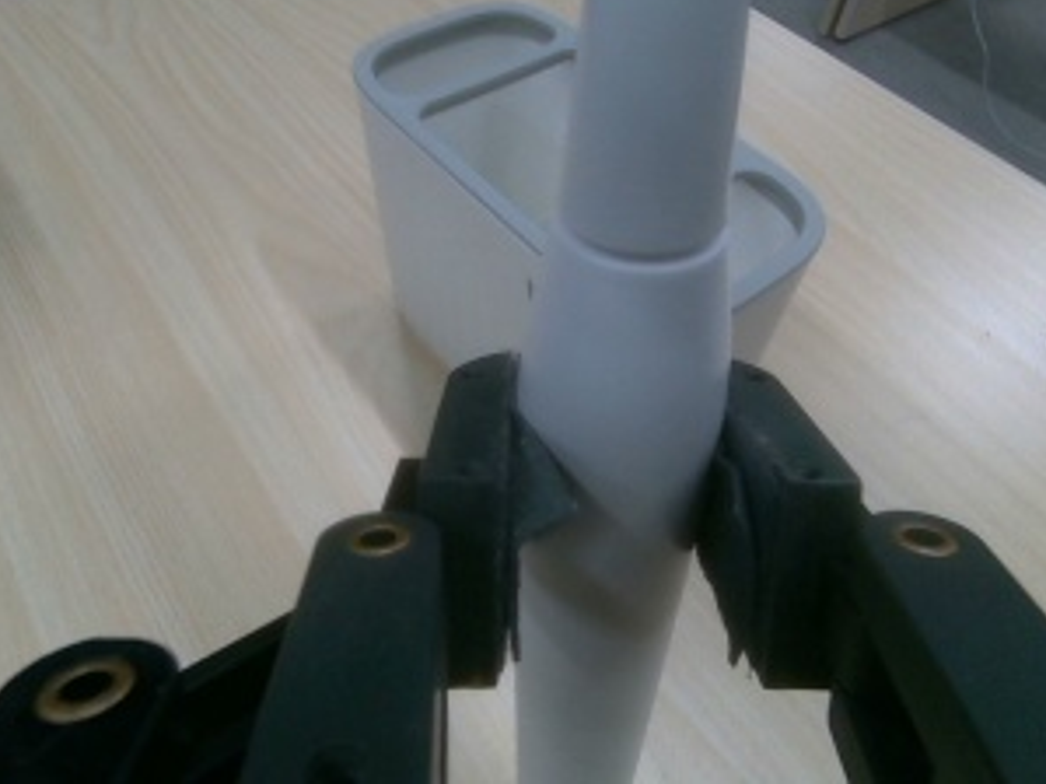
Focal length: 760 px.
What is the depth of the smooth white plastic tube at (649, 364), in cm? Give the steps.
Physical span ≈ 2.3 cm
Edges: (522, 355), (724, 370)
Apparent span = sqrt((724 - 522)^2 + (370 - 355)^2) = 203 px
Distance = focal length * physical span / apparent span = 760 * 2.3 / 203 = 8.6 cm
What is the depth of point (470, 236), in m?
0.222
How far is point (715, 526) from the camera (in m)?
0.090
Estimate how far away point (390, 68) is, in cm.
24.7
